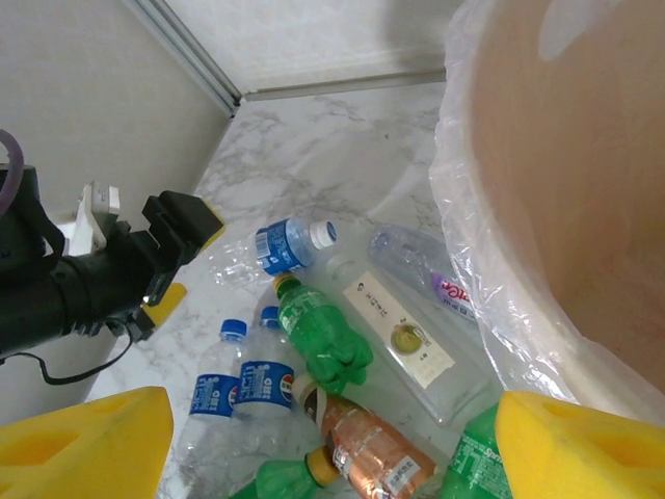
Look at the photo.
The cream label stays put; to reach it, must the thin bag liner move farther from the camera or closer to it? farther
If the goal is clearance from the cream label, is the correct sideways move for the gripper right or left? left
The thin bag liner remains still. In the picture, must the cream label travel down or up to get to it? up
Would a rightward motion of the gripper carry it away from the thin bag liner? no
